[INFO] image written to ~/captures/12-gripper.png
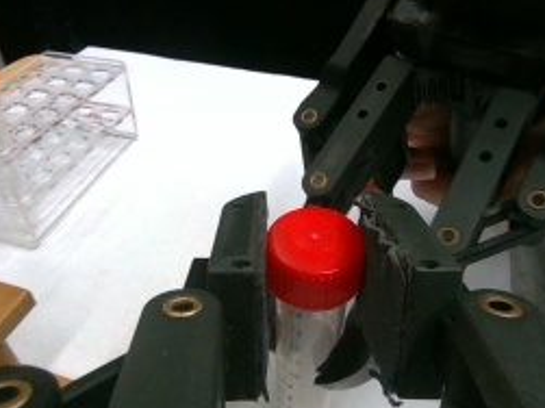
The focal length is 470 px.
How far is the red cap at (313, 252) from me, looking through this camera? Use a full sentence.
Relative to the camera, the red cap at (313, 252) sits at a depth of 4 inches.
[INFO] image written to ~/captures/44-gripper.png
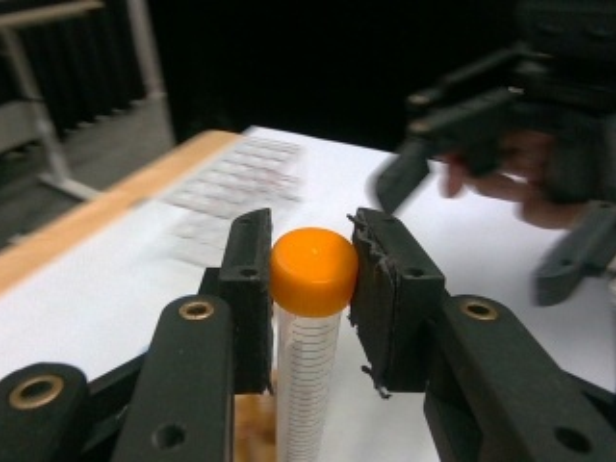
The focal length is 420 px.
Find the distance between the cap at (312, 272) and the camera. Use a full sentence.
The distance from the camera to the cap at (312, 272) is 4 inches.
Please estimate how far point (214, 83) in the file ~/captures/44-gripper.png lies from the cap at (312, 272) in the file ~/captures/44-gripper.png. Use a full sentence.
Point (214, 83) in the file ~/captures/44-gripper.png and the cap at (312, 272) in the file ~/captures/44-gripper.png sit about 56 inches from each other.
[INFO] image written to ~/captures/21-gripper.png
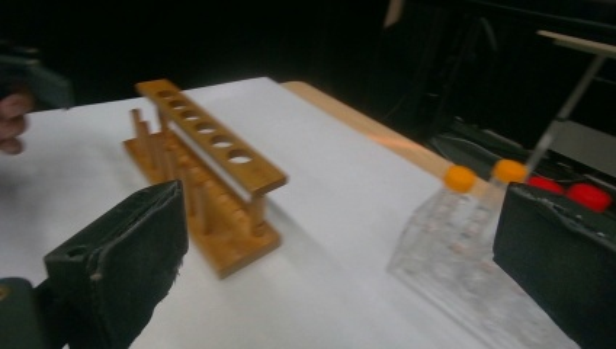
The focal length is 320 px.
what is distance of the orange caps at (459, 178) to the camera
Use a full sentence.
From the look of it, the orange caps at (459, 178) are 9 inches from the camera.
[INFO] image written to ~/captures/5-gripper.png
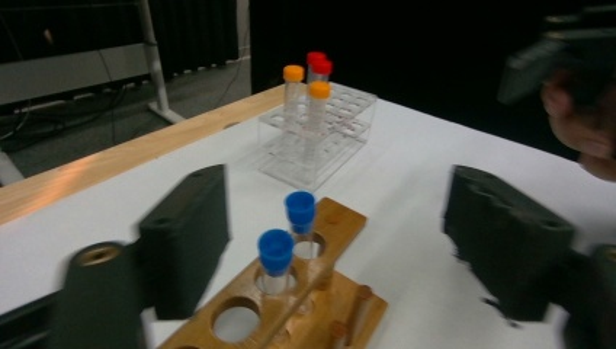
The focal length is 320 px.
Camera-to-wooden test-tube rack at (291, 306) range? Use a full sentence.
From the viewpoint of this photo, the wooden test-tube rack at (291, 306) is 6 inches away.
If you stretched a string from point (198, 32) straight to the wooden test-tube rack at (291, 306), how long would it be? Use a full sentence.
The Euclidean distance from point (198, 32) to the wooden test-tube rack at (291, 306) measures 100 inches.
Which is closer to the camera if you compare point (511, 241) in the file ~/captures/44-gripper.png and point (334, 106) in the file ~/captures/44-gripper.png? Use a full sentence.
Comparing point (511, 241) in the file ~/captures/44-gripper.png with point (334, 106) in the file ~/captures/44-gripper.png, the nearer to the camera is point (511, 241) in the file ~/captures/44-gripper.png.
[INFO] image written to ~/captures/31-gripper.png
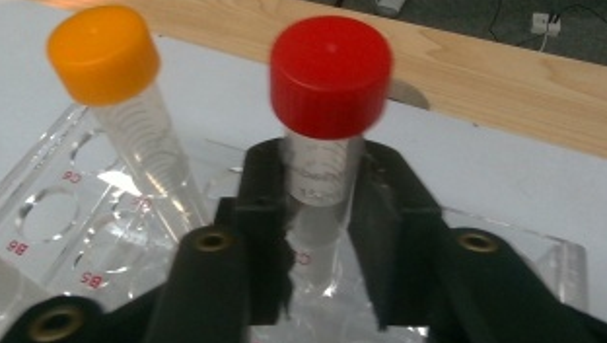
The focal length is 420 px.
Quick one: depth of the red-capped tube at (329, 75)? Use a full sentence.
The red-capped tube at (329, 75) has a depth from the camera of 2 inches.
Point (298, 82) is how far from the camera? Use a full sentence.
Looking through the camera, point (298, 82) is about 2 inches away.
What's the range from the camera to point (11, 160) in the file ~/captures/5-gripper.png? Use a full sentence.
The camera sees point (11, 160) in the file ~/captures/5-gripper.png at a depth of 54 inches.
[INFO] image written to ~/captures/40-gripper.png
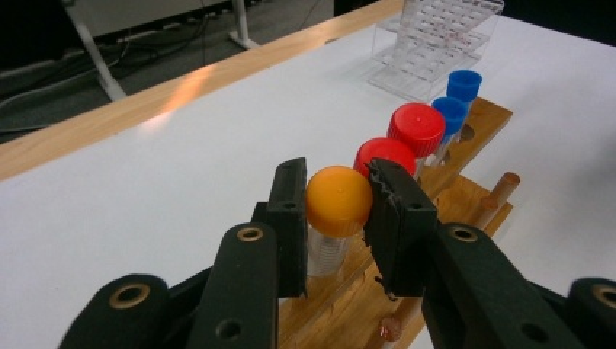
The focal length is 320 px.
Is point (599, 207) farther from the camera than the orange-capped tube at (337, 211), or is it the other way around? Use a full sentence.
When point (599, 207) and the orange-capped tube at (337, 211) are compared by camera distance, the farther is point (599, 207).
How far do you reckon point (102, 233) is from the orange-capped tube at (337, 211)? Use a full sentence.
The estimated distance from the orange-capped tube at (337, 211) to point (102, 233) is 9 inches.
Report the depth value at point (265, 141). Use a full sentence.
The distance between the lens and point (265, 141) is 12 inches.
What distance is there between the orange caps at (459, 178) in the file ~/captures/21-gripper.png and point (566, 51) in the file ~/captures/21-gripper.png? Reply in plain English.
Straight-line distance, the orange caps at (459, 178) in the file ~/captures/21-gripper.png to point (566, 51) in the file ~/captures/21-gripper.png: 79 inches.
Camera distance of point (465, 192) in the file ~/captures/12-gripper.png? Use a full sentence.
The range from the camera to point (465, 192) in the file ~/captures/12-gripper.png is 5 inches.
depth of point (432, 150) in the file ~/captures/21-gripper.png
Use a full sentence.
Point (432, 150) in the file ~/captures/21-gripper.png appears at a camera distance of 71 inches.
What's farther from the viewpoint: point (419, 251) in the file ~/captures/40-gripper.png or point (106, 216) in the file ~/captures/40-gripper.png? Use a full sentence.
Of point (419, 251) in the file ~/captures/40-gripper.png and point (106, 216) in the file ~/captures/40-gripper.png, the one with the larger depth is point (106, 216) in the file ~/captures/40-gripper.png.
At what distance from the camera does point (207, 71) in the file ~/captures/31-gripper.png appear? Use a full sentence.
From the look of it, point (207, 71) in the file ~/captures/31-gripper.png is 10 inches from the camera.
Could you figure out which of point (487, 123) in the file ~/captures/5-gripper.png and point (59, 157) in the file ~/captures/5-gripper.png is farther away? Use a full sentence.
Comparing point (487, 123) in the file ~/captures/5-gripper.png with point (59, 157) in the file ~/captures/5-gripper.png, the object at greater depth is point (59, 157) in the file ~/captures/5-gripper.png.
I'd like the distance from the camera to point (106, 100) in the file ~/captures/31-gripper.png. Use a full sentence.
The distance from the camera to point (106, 100) in the file ~/captures/31-gripper.png is 3 inches.
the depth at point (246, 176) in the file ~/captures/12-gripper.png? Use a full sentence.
From where the picture was taken, point (246, 176) in the file ~/captures/12-gripper.png is about 15 inches away.
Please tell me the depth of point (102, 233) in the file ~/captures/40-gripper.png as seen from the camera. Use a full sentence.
In camera coordinates, point (102, 233) in the file ~/captures/40-gripper.png has a depth of 10 inches.
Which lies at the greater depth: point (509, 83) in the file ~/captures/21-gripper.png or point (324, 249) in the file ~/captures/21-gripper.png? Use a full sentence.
Ranking point (509, 83) in the file ~/captures/21-gripper.png and point (324, 249) in the file ~/captures/21-gripper.png by depth, the farther comes out as point (509, 83) in the file ~/captures/21-gripper.png.
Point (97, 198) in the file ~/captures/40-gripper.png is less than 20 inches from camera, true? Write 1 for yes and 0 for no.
1
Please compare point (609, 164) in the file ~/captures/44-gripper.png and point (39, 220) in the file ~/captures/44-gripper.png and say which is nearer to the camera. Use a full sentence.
Out of point (609, 164) in the file ~/captures/44-gripper.png and point (39, 220) in the file ~/captures/44-gripper.png, closest to the camera is point (609, 164) in the file ~/captures/44-gripper.png.
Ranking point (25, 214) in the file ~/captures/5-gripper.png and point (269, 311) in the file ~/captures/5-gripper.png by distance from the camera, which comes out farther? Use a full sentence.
Between point (269, 311) in the file ~/captures/5-gripper.png and point (25, 214) in the file ~/captures/5-gripper.png, the one that lies farther from the camera is point (25, 214) in the file ~/captures/5-gripper.png.
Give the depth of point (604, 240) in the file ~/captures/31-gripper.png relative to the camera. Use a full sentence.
Point (604, 240) in the file ~/captures/31-gripper.png is at a depth of 7 inches.
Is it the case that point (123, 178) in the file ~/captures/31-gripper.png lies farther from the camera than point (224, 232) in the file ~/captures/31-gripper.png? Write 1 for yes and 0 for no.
1
